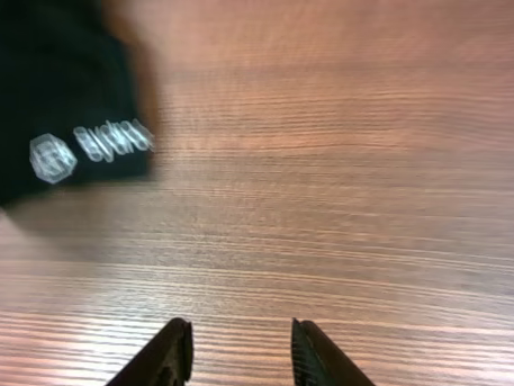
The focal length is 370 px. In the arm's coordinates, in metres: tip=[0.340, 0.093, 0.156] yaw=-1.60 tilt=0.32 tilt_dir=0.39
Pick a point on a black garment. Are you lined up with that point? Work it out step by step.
Black garment: pixel (11, 107)
Going straight down, the gripper lands at: (274, 219)
Gap right in the image ≈ -0.196 m
Gap up in the image ≈ 0.079 m
Image right, in the arm's axes = (cos(yaw), sin(yaw)) = (cos(-1.60), sin(-1.60)) = (-0.029, -1.000)
Image up, in the arm's axes = (-sin(yaw), cos(yaw)) = (1.000, -0.029)
Move = gap right * image right + gap up * image up = -0.196 * (-0.029, -1.000) + 0.079 * (1.000, -0.029) = (0.085, 0.194) m
Target = tip + move = (0.340, 0.093) + (0.085, 0.194) = (0.425, 0.287) m
Length of the move = sqrt(0.085^2 + 0.194^2) = 0.212 m
Lined up (within 0.02 m)? 0.212 >= 0.02, so no
